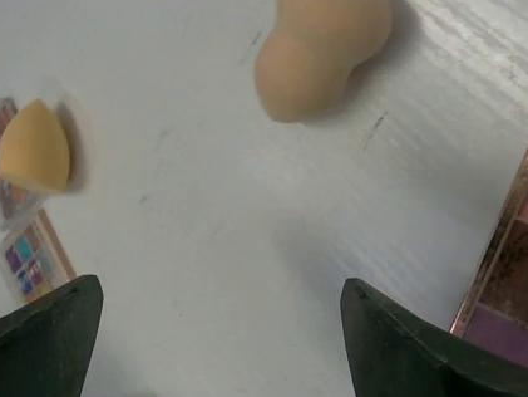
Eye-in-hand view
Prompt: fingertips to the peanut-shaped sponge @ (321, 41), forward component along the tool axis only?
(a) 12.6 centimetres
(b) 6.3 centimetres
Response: (b) 6.3 centimetres

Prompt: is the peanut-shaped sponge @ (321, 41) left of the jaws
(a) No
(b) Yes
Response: (a) No

